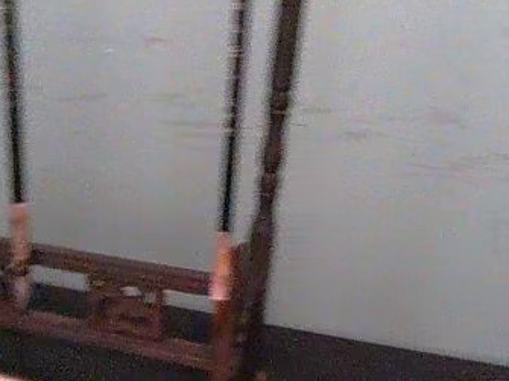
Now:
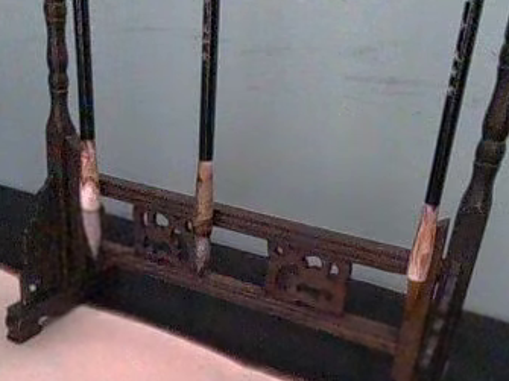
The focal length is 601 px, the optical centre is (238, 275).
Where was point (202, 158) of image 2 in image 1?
[13, 200]
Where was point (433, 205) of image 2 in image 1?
[226, 232]
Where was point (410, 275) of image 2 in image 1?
[216, 295]
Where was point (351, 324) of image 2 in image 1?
[171, 346]
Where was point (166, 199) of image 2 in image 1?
out of view
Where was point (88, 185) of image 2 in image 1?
out of view
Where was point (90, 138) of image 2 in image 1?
out of view
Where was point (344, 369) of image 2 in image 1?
out of view
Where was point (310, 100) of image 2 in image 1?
[125, 143]
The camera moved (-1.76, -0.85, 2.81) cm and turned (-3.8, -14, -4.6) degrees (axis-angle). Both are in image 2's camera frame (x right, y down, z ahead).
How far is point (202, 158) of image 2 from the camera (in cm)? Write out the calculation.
In image 1: (13, 200)
Lens distortion: small
Corrected for the turn = (13, 200) rotated by (3.8, 14, 4.6) degrees = (175, 153)
Disparity in x = 175 − 202 = -27 px
Pixels from centre = 175 − 238 = -63 px
Depth = (focal length × move right − pixels from centre × move ahead) ÷ disparity = (601 × (-1.76) − (-63) × 2.81) ÷ (-27) = (-1057.76 − (-177.03)) ÷ (-27) = -880.73 ÷ (-27) = 32.6 cm
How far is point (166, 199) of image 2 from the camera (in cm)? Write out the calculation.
In image 1: out of view, so can't triangulate
Estimated depth ≈ 35.0 cm
